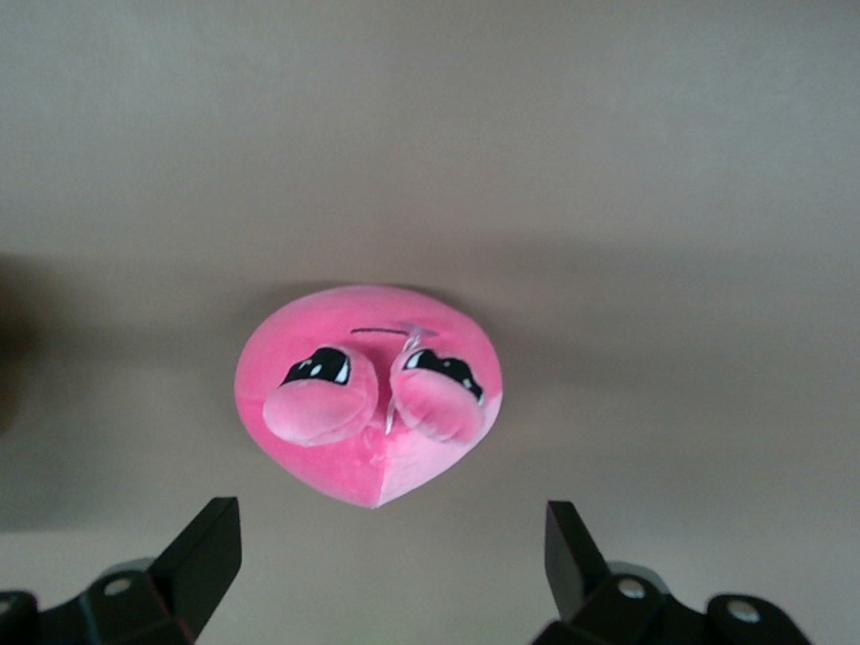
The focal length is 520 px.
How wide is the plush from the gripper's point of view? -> Side to side, the width of the plush is about 0.164 metres.
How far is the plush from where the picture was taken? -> Seen from the camera, the plush lies at a depth of 0.259 metres.
